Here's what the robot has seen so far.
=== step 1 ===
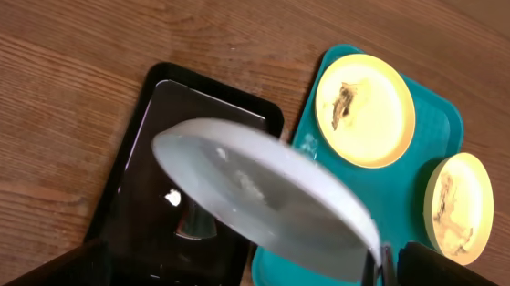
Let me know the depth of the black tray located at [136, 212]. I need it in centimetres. I'd estimate 36.8 centimetres.
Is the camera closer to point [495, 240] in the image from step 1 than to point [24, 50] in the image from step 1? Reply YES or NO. NO
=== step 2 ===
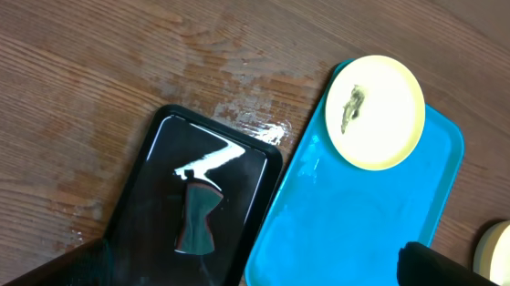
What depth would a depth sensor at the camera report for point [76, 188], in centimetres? That's 37.8 centimetres.
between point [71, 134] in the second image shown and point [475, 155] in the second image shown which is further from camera Farther: point [475, 155] in the second image shown
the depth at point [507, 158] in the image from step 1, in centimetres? Roughly 58.2 centimetres from the viewpoint.
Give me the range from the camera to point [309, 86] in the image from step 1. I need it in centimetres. The depth is 47.1 centimetres.
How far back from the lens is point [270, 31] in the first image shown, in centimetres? About 46.4 centimetres.
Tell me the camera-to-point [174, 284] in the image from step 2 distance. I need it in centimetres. The depth is 40.4 centimetres.
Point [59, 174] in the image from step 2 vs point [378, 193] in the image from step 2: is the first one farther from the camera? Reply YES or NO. NO
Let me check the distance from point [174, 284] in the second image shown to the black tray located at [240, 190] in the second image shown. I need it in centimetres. It comes to 15.9 centimetres.
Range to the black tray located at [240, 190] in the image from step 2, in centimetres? 43.7 centimetres.
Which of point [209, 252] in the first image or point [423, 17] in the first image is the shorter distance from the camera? point [209, 252] in the first image
